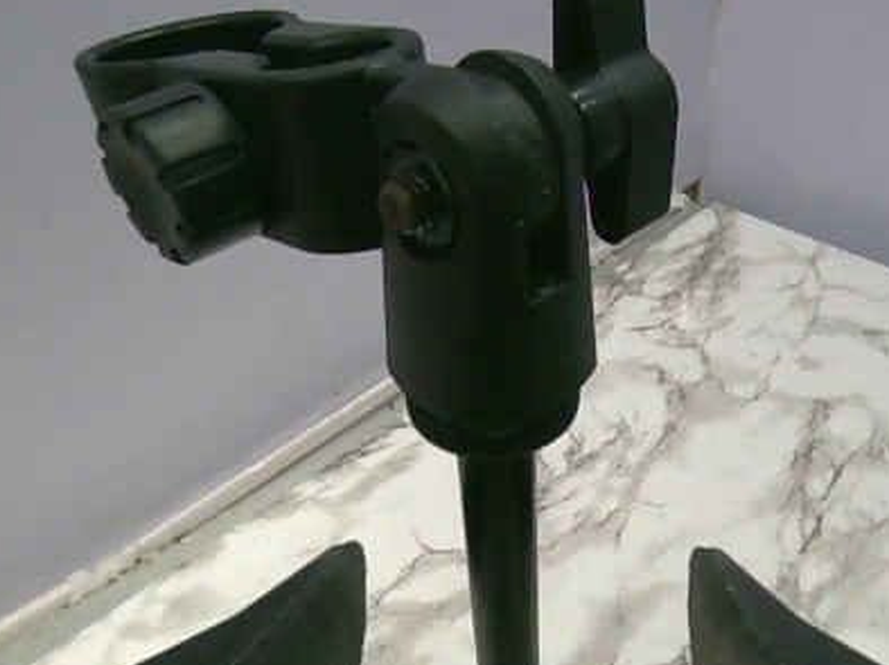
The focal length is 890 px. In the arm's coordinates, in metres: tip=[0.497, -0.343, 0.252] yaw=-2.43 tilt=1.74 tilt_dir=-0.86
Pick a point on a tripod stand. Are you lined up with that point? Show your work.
Tripod stand: pixel (497, 562)
Spot straight below the gripper: (527, 569)
Error right in the picture ≈ -0.003 m
Error up in the picture ≈ -0.017 m
Picture right, in the arm's axes = (cos(yaw), sin(yaw)) = (cos(-2.43), sin(-2.43)) = (-0.757, -0.653)
Picture up, in the arm's axes = (-sin(yaw), cos(yaw)) = (0.653, -0.757)
Move = error right × picture right + error up × picture up = -0.003 × (-0.757, -0.653) + (-0.017) × (0.653, -0.757) = (-0.009, 0.015) m
Goal = tip + move = (0.497, -0.343) + (-0.009, 0.015) = (0.488, -0.328) m
Length of the move = √((-0.009)² + 0.015²) = 0.017 m
Lined up (within 0.02 m)? 0.017 < 0.02, so yes
